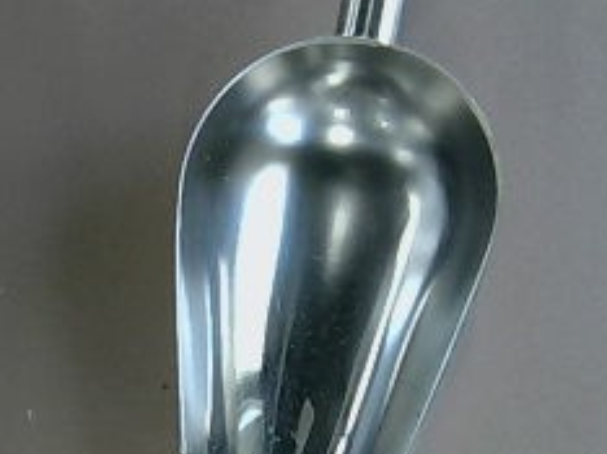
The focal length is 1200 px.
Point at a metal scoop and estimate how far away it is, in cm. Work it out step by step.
Position in the image: (335, 190)
Opposite edges: (190, 149), (491, 149)
Span in pixels = 491 - 190 = 301 px
Physical span ≈ 8.9 cm
Distance = focal length * physical span / span in pixels = 1200 * 8.9 / 301 = 35.5 cm
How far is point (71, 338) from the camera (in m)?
0.399
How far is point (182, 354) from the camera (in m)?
0.377
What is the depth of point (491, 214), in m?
0.358
